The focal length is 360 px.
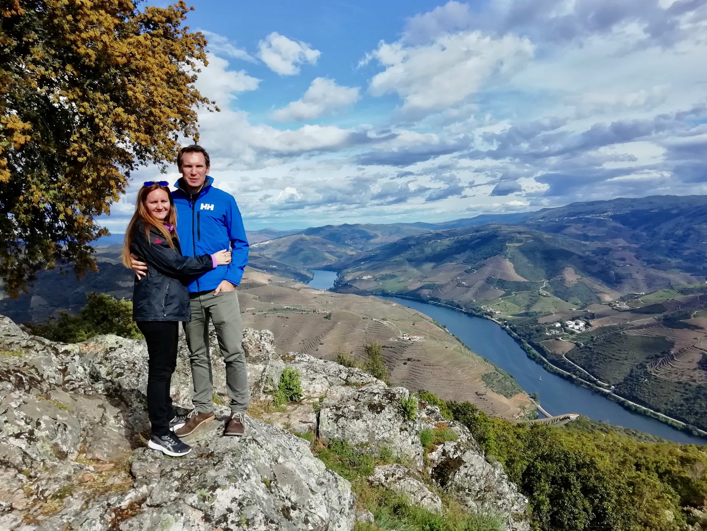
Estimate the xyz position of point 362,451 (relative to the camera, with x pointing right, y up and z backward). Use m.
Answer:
(0.29, -6.05, -11.68)

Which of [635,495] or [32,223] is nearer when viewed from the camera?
[32,223]

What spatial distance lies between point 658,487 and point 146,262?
119ft

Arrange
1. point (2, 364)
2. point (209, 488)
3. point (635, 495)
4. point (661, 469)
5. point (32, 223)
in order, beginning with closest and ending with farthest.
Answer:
point (209, 488)
point (2, 364)
point (32, 223)
point (635, 495)
point (661, 469)

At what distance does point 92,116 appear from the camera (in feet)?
37.2

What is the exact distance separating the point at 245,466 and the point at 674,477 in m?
37.8

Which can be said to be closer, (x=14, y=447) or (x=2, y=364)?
(x=14, y=447)

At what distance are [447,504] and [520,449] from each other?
74.3 ft

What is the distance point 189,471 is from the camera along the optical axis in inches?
195

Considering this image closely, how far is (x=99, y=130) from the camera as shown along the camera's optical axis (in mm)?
11733

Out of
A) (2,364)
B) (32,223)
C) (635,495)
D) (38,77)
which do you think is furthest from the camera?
(635,495)

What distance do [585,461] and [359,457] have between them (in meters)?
23.8

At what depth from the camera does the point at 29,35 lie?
10337 millimetres

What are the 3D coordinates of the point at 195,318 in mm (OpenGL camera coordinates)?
(-2485, -831, -5665)

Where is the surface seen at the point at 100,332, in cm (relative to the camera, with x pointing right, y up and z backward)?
(-1390, -367, -1977)

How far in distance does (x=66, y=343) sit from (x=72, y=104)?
1015cm

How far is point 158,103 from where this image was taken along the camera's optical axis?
40.0 feet

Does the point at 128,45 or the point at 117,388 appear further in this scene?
the point at 128,45

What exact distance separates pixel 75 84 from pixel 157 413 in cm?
1176

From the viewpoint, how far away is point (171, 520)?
433 cm

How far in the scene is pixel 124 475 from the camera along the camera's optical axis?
194 inches

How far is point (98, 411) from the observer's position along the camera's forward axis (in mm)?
6157

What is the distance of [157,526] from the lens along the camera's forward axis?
4.25m
